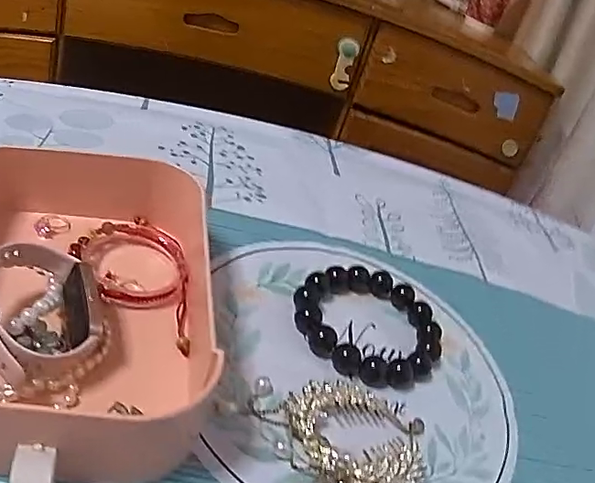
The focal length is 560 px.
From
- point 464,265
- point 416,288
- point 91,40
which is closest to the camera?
point 416,288

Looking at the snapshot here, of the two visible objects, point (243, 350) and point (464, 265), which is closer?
point (243, 350)

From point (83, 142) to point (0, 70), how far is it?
66.4 centimetres

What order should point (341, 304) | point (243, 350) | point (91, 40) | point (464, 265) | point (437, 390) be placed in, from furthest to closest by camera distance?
point (91, 40), point (464, 265), point (341, 304), point (437, 390), point (243, 350)

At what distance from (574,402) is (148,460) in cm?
28.6

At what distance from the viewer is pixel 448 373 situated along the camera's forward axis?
1.032 ft

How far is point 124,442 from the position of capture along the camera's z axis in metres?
0.180

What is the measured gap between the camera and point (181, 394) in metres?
0.243

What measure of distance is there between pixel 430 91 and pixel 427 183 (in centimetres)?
47.8

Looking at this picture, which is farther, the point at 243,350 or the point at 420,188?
the point at 420,188

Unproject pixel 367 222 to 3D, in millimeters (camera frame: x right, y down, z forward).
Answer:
(52, -15, 417)

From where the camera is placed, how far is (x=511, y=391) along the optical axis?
0.321m

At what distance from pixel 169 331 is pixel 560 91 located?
89.3 centimetres

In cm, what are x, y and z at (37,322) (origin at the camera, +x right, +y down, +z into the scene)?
(-11.3, 3.3, 22.5)

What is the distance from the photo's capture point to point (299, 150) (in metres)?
0.477

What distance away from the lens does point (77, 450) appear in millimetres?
178

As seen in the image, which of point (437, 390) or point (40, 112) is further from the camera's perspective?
point (40, 112)

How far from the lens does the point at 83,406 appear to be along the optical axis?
0.725ft

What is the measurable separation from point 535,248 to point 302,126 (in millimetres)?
567

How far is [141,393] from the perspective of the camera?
23.6 centimetres

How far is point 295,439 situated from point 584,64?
94.1 cm

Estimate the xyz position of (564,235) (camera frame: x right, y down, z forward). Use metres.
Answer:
(0.278, -0.019, 0.542)

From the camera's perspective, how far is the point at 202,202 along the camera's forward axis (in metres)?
0.290
